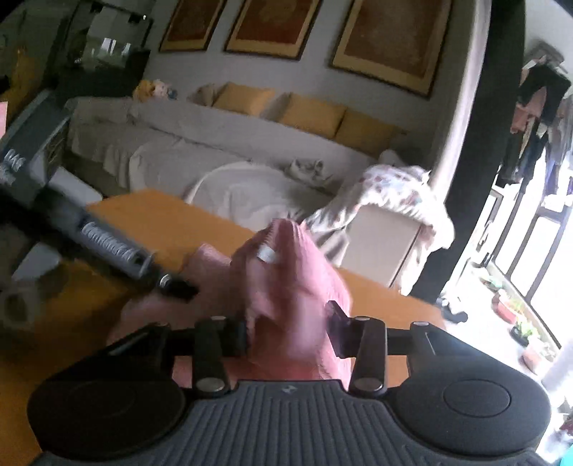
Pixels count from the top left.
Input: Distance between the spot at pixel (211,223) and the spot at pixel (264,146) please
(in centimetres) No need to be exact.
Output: 128 centimetres
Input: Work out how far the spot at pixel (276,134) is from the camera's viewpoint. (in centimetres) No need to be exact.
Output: 157 centimetres
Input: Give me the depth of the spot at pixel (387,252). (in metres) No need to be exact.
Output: 0.87 metres
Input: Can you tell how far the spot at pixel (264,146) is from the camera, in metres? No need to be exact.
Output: 1.58 metres
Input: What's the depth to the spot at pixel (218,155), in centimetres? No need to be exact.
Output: 133 centimetres
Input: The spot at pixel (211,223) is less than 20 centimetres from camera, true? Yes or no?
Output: No
